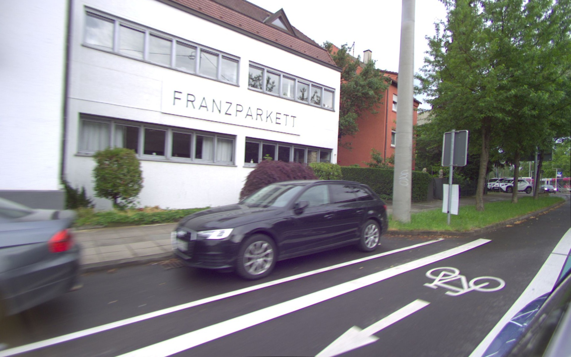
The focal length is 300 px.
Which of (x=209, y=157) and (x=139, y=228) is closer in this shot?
(x=139, y=228)

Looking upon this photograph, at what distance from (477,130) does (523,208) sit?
3859 mm

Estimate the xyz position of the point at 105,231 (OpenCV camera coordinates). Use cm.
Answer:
(-406, 125, 680)

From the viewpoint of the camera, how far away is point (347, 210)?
5.69 meters

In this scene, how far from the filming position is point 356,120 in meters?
24.5

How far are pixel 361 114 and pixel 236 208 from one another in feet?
63.2

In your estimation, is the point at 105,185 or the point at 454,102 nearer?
the point at 105,185

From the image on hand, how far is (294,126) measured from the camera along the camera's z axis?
17.3 metres

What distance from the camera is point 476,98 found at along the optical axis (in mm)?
9559

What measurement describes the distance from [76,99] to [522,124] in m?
18.2

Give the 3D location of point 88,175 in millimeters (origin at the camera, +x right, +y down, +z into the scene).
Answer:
(-7326, 32, 11183)

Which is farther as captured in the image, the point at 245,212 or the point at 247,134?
the point at 247,134

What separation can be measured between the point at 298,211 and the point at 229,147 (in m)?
11.1

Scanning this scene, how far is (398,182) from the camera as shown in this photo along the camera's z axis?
29.0ft

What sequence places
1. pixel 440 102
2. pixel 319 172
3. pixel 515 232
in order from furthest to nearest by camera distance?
1. pixel 319 172
2. pixel 440 102
3. pixel 515 232

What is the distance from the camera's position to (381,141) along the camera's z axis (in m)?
22.9

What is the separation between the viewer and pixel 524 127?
12.0m

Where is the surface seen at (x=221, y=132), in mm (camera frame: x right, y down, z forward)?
(-2998, -2012, 14614)

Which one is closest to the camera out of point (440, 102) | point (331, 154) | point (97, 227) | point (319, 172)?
point (97, 227)

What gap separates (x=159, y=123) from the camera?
12.8 m

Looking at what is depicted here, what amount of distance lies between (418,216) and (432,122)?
5.76 meters

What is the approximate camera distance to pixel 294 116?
56.6 feet

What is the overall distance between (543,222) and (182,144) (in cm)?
1845
